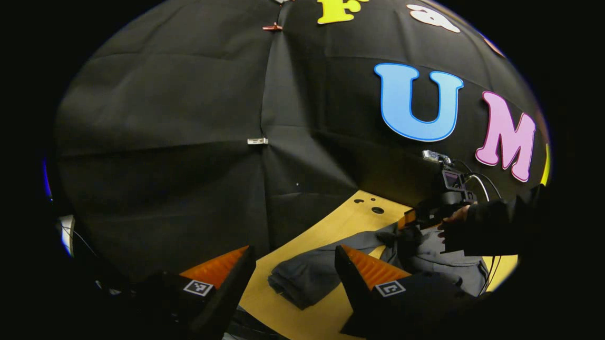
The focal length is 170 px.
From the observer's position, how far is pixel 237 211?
64.1 centimetres

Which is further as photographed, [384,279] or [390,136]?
[390,136]

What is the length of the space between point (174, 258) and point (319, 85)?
1028 mm

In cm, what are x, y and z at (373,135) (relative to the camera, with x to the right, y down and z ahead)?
(27.4, -15.1, 59.3)

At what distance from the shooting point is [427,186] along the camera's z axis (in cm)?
53.7

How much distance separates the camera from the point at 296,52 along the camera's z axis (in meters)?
0.62

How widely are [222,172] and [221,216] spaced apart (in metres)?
0.20

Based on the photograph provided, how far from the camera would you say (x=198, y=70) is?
41.1 centimetres

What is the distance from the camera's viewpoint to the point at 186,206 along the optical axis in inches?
19.02

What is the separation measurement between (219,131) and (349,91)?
0.52 metres

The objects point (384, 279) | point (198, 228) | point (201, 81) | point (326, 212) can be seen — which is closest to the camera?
point (384, 279)

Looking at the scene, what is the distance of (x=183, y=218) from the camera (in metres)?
0.48

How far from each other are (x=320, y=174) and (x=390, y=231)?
1.383 ft

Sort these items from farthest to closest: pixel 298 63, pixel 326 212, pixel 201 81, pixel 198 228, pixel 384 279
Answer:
1. pixel 326 212
2. pixel 298 63
3. pixel 198 228
4. pixel 201 81
5. pixel 384 279

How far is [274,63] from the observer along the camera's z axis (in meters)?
0.62

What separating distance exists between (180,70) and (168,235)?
675mm

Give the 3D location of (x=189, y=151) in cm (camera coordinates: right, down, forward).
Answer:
(-37.2, -7.1, 46.7)

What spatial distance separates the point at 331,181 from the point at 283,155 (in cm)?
25.8

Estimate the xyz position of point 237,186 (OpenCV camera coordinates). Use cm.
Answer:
(-25.5, 7.4, 62.9)

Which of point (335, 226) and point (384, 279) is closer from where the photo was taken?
point (384, 279)

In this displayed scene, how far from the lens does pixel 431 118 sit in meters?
0.42

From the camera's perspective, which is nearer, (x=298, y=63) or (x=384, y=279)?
(x=384, y=279)

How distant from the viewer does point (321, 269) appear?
299mm
